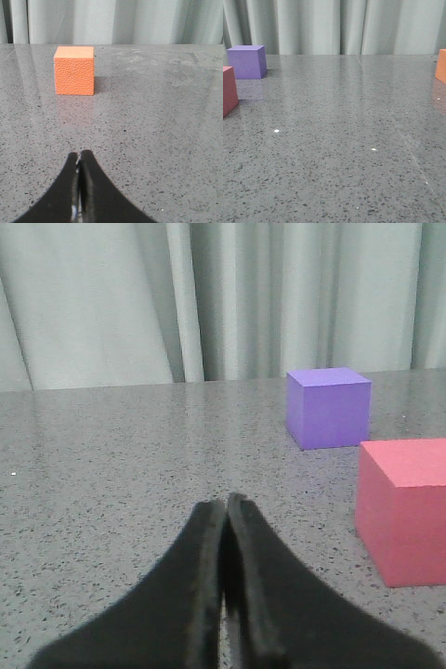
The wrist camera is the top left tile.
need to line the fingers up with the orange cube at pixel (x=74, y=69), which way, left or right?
left
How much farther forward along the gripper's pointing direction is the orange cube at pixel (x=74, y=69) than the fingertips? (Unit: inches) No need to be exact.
9 inches
